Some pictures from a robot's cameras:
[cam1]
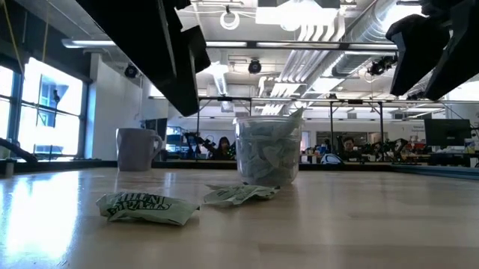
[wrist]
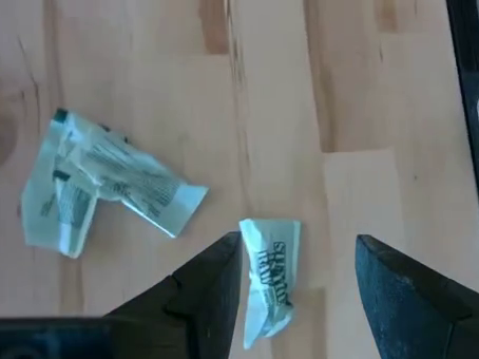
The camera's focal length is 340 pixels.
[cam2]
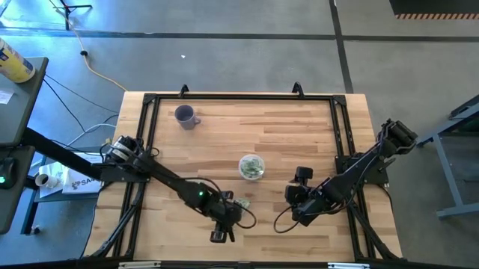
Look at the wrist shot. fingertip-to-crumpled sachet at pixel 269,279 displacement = 1.2 cm left, 3.9 cm down and 4.3 cm forward
